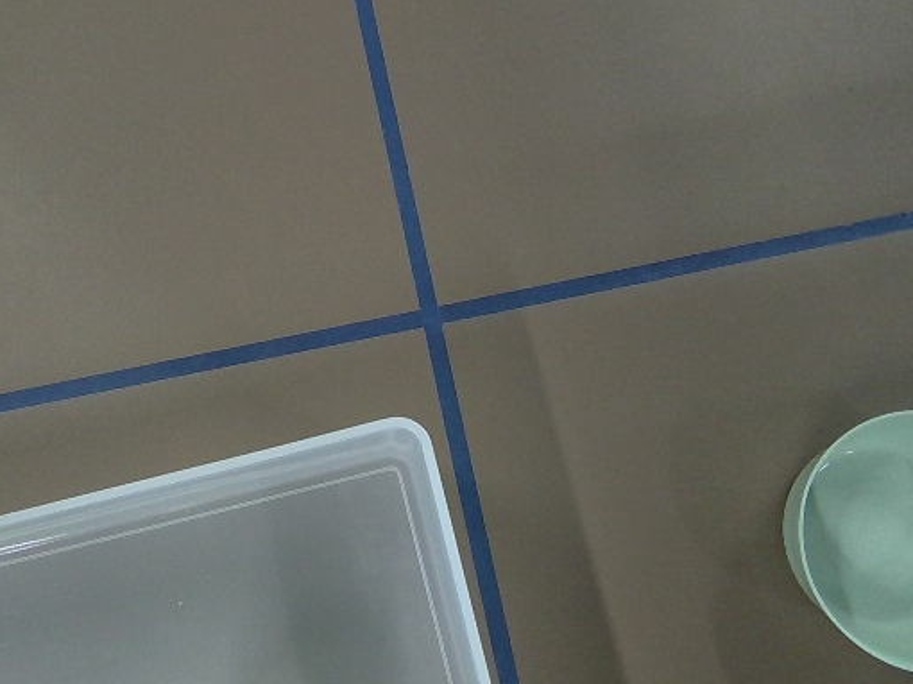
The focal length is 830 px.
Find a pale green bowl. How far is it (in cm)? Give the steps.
Pixel: (863, 505)
Opposite edges: (861, 425), (861, 647)
Apparent span = 647 - 425 = 222 px
Real span ≈ 10.9 cm
Distance from the camera = focal length × real span / apparent span = 830 × 10.9 / 222 = 40.8 cm
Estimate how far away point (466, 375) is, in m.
0.448
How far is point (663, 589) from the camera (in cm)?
42.4
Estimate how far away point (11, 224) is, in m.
0.474
